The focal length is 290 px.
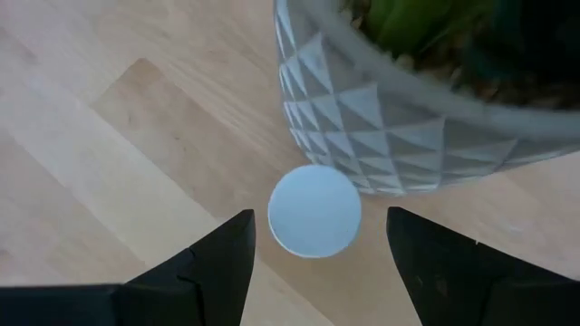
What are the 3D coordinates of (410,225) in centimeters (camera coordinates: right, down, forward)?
(3.5, 1.8, 8.8)

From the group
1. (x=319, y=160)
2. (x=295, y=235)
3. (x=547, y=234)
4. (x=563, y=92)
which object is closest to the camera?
(x=563, y=92)

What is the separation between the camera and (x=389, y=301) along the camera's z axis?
17.4cm

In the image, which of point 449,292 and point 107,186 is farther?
point 107,186

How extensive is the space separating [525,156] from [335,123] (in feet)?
0.18

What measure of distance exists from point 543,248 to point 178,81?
0.851 ft

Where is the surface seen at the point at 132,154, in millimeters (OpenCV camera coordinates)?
(-104, -8, 190)

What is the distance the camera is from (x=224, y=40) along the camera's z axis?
208 millimetres

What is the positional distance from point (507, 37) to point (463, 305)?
0.200ft

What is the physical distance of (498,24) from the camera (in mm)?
64

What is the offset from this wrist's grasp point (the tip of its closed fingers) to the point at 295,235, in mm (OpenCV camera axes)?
(-9, 7, 2)

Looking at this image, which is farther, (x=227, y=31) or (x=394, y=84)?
(x=227, y=31)

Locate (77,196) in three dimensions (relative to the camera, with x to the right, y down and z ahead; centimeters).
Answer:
(-13.5, 1.9, 18.3)

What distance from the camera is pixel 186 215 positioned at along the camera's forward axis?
182 millimetres

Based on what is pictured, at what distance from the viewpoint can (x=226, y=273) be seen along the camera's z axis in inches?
2.89

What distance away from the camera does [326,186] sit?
114 millimetres

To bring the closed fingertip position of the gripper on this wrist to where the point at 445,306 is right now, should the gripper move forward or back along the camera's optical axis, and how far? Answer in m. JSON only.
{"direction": "back", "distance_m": 0.037}

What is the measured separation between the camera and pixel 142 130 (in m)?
0.19

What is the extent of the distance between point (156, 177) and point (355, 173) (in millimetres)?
126

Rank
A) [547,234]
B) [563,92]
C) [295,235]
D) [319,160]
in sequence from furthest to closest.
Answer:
[547,234]
[319,160]
[295,235]
[563,92]

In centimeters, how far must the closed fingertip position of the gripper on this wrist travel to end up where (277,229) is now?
1.7

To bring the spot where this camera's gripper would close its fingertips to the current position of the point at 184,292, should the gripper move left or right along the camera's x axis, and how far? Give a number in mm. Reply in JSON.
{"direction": "left", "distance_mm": 30}

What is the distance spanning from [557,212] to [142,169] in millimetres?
267

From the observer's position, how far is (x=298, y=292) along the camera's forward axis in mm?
174

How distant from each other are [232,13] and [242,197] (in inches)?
5.32

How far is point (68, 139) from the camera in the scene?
0.626ft
